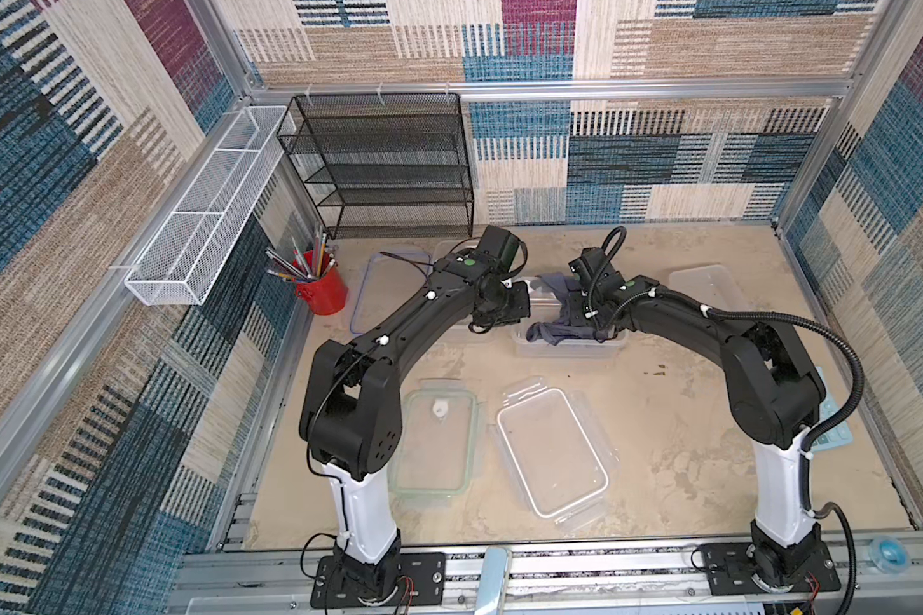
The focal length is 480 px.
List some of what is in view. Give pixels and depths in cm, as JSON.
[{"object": "clear far lunch box lid", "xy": [556, 452], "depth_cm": 87.6}, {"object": "red pencil cup", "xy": [325, 295], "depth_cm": 102.6}, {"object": "aluminium front rail frame", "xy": [645, 593], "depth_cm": 74.0}, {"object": "black mesh shelf rack", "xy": [398, 166], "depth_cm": 112.2}, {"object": "pens in red cup", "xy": [311, 272], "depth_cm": 104.2}]
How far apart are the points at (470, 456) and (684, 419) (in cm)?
40.6
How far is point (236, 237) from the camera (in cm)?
75.2
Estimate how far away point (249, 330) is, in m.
0.96
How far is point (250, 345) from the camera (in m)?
0.96
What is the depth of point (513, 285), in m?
0.84
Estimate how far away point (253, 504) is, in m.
0.83
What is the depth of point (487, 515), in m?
0.81
